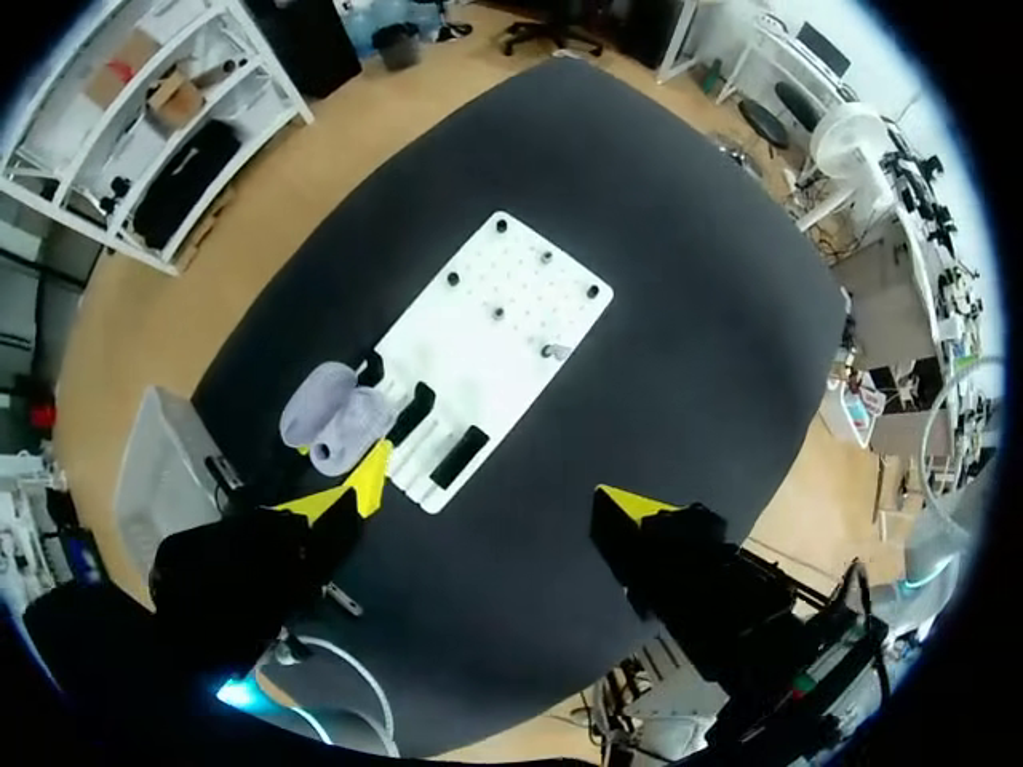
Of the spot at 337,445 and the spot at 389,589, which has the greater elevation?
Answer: The spot at 337,445 is higher.
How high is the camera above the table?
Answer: The camera is at 33.5 cm.
